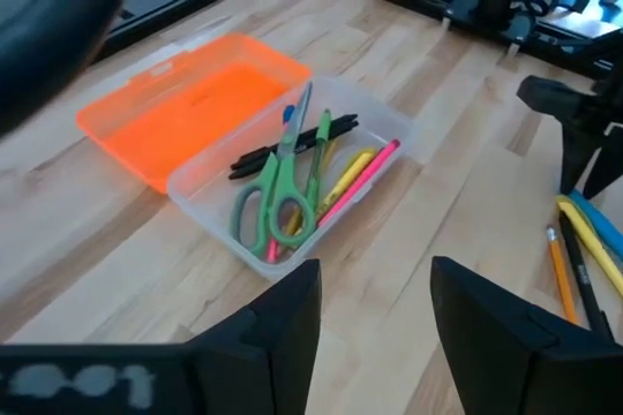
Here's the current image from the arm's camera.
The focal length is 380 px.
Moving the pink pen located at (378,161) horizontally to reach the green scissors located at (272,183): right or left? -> left
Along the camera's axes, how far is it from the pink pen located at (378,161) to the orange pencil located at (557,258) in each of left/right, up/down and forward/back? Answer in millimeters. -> 162 mm right, 92 mm down, 28 mm back
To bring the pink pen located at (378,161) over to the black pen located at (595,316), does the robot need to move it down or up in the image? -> down
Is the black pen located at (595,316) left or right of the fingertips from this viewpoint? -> right
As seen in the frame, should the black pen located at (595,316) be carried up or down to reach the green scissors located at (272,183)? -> up
